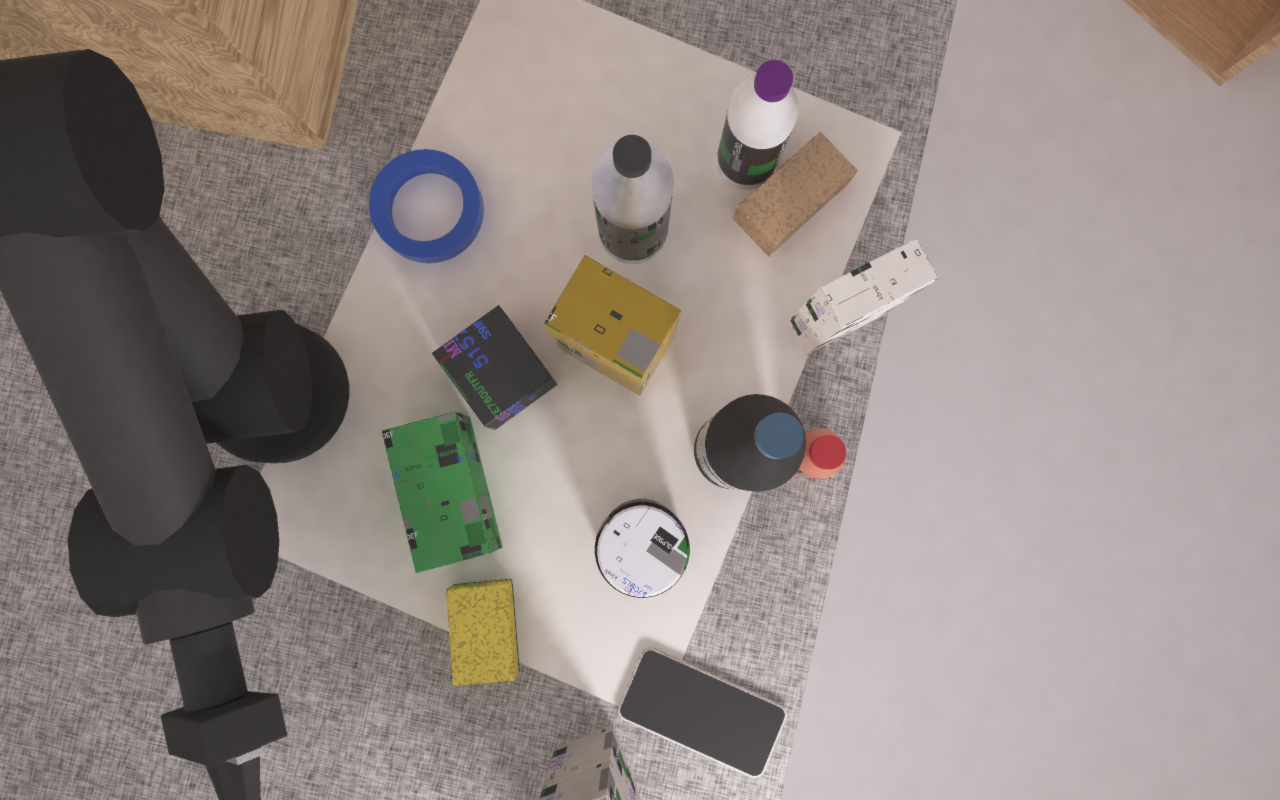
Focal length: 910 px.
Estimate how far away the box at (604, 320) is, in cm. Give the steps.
Real size ~ 9.7 cm
Edge pixels: (561, 295), (663, 354)
Size in the image = sqrt((663 - 561)**2 + (354 - 295)**2) = 118 px
Depth = focal length * real size / size in the image = 910 * 9.7 / 118 = 74.8 cm
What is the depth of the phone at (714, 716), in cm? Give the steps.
Real size ~ 15.0 cm
Edge pixels: (630, 679), (775, 744)
Size in the image = sqrt((775 - 630)**2 + (744 - 679)**2) = 159 px
Depth = focal length * real size / size in the image = 910 * 15.0 / 159 = 85.8 cm
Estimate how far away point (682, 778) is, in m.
0.865
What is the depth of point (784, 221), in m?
0.869
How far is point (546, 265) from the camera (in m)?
0.908
